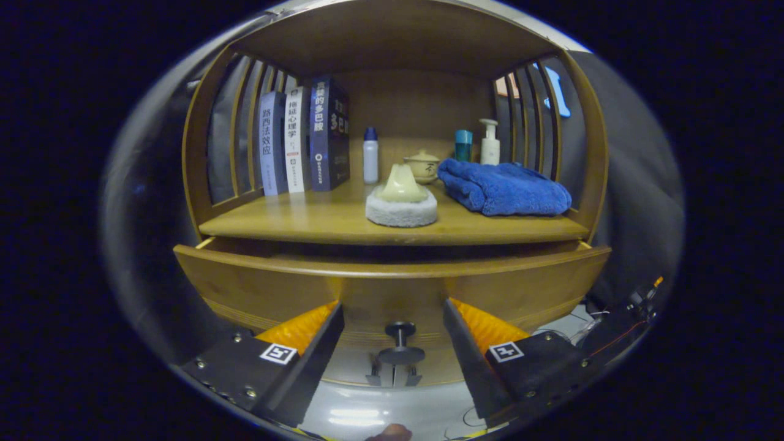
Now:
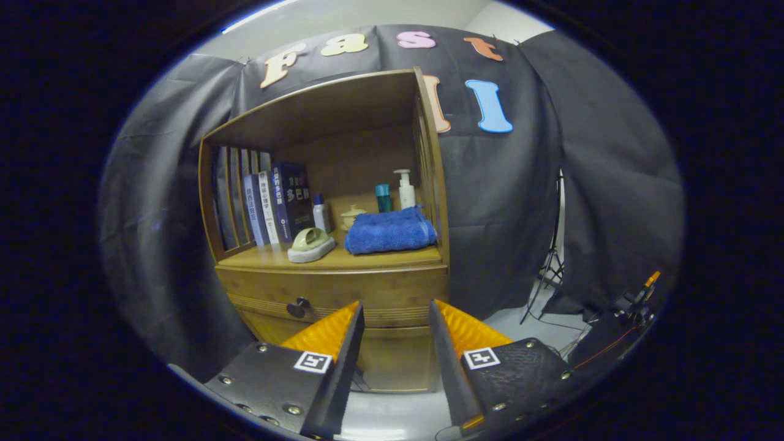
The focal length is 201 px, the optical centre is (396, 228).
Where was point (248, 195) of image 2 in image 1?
[263, 119]
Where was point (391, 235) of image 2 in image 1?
[540, 193]
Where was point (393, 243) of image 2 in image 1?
[544, 204]
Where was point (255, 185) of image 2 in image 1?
[279, 105]
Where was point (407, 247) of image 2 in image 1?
[552, 212]
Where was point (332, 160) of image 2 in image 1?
[390, 91]
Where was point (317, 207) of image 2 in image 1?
[369, 144]
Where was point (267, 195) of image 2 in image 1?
[297, 118]
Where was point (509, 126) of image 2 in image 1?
[566, 110]
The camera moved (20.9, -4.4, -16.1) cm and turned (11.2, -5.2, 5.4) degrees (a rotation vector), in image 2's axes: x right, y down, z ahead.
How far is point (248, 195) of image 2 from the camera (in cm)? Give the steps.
Same point in image 1: (263, 119)
Lens distortion: too large to triangulate
Estimated depth ≈ 48.6 cm
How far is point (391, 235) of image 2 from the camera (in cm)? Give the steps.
Same point in image 1: (540, 193)
Lens distortion: too large to triangulate
Estimated depth ≈ 35.7 cm
